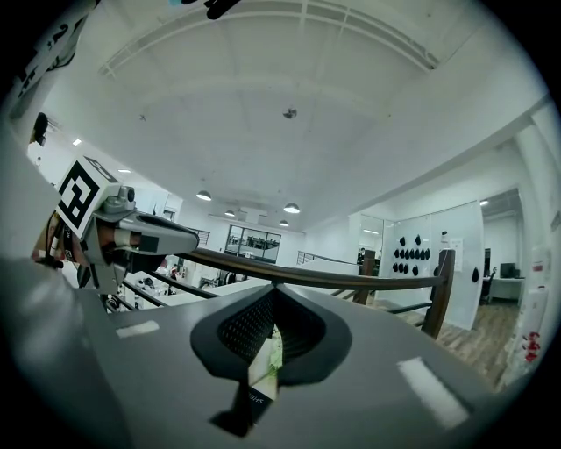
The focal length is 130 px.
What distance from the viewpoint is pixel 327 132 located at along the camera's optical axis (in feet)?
7.884

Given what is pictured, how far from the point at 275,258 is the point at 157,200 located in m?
5.930

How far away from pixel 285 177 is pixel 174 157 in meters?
3.820

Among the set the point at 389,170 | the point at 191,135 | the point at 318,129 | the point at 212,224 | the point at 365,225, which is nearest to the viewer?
the point at 389,170

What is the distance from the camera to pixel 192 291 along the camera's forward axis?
0.571 metres

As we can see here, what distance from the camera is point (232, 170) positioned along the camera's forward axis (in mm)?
4149

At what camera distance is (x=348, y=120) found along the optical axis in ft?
6.582

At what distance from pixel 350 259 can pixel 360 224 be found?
96.2 cm

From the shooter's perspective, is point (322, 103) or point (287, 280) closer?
point (287, 280)

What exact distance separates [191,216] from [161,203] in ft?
4.889

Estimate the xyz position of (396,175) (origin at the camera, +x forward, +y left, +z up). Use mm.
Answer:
(1477, -1691, 629)

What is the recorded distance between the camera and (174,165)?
383.1 cm

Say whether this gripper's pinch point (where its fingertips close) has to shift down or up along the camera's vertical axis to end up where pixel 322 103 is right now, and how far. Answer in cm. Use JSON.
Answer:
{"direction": "up", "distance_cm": 210.3}

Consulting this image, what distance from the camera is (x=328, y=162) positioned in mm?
3216

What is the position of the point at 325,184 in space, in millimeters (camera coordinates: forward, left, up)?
(4084, -1521, 1138)

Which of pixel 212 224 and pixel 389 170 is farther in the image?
pixel 212 224

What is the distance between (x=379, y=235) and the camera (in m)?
3.401

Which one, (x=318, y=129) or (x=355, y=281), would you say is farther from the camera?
(x=318, y=129)

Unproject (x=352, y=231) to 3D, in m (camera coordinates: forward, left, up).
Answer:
(3.144, -1.909, -0.317)

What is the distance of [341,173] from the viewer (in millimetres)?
3195

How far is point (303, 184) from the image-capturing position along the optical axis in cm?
429.2

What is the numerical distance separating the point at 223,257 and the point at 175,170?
533.3 centimetres

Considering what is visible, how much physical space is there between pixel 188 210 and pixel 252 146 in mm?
4441

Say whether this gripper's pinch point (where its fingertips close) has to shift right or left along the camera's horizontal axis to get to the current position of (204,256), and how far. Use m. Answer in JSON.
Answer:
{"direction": "left", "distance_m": 0.353}

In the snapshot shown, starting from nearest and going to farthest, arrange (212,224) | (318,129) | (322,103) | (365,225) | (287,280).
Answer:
1. (287,280)
2. (322,103)
3. (318,129)
4. (365,225)
5. (212,224)

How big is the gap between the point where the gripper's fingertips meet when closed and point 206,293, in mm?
684

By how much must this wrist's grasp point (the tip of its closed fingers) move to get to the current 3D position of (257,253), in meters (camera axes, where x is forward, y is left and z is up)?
(5.627, 0.946, -1.429)
